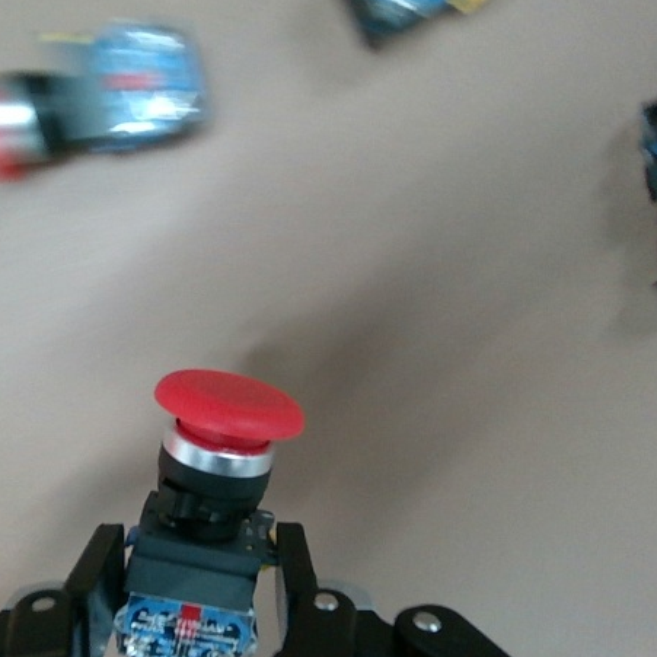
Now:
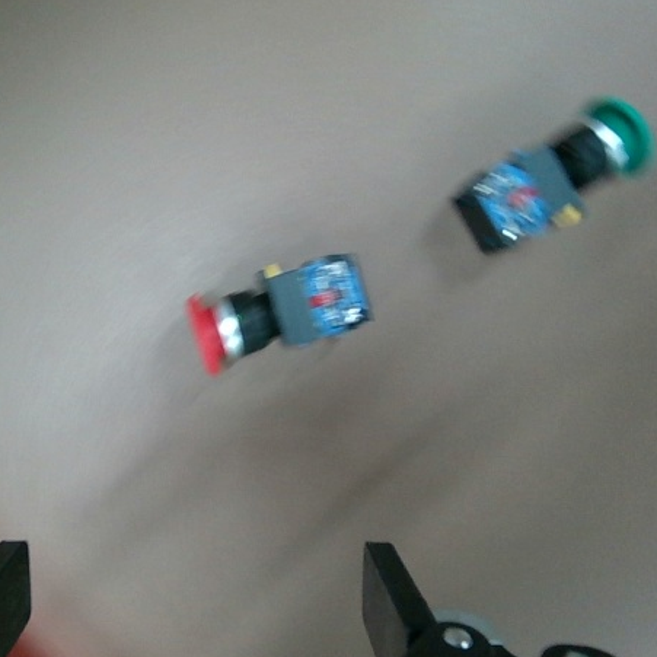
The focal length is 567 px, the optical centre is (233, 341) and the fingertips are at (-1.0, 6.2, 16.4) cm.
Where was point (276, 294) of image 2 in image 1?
[63, 71]
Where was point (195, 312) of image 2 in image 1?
out of view
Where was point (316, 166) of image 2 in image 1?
out of view
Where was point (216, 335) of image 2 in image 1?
out of view
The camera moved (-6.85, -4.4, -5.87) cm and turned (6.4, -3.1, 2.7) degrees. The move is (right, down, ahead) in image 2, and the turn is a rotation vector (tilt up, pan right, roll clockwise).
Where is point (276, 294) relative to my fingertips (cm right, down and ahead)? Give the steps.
Same point in image 1: (63, 71)
Lens distortion: small
Corrected for the turn = (63, 71) rotated by (-6.4, 3.1, -2.7) degrees = (92, 155)
Shift in x = 92 - 276 = -184 px
Pixels from centre = 92 - 233 = -141 px
Depth = (focal length * move right - pixels from centre * move ahead) / shift = (567 * (-6.85) - (-141) * (-5.87)) / (-184) = (-3883.95 - 827.67) / (-184) = -4711.62 / (-184) = 25.6 cm
Right of the camera = (x - centre x) * depth / focal length = (276 - 233) * 25.6 / 567 = 1.9 cm
Down from the camera = (y - centre y) * depth / focal length = (294 - 341) * 25.6 / 567 = -2.1 cm
Offset = (right, down, depth) - fingertips = (1.9, -2.1, 25.6) - (-1.0, 6.2, 16.4) = (2.9, -8.3, 9.2) cm
Would the fingertips close on that exact spot? no
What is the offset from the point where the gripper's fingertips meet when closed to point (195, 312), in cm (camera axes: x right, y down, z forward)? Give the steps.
Same point in image 1: out of view, so can't triangulate
Depth by eye ≈ 25.0 cm
Right of the camera = (x - centre x) * depth / focal length = (195 - 233) * 25.0 / 567 = -1.7 cm
Down from the camera = (y - centre y) * depth / focal length = (312 - 341) * 25.0 / 567 = -1.3 cm
Offset = (right, down, depth) - fingertips = (-1.7, -1.3, 25.0) - (-1.0, 6.2, 16.4) = (-0.7, -7.5, 8.6) cm
Would the fingertips close on that exact spot? no
